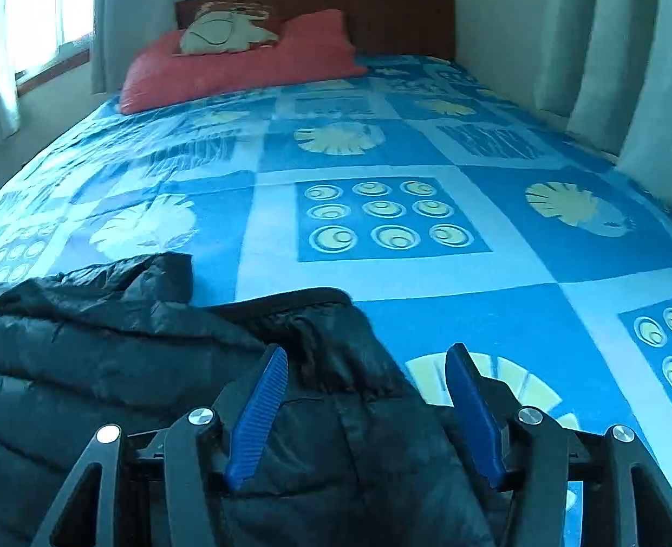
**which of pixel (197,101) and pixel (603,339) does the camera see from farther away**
Pixel (197,101)

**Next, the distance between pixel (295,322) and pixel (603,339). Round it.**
~8 inches

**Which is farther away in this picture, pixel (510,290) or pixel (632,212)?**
Pixel (632,212)

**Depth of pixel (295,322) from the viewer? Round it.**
~6 inches

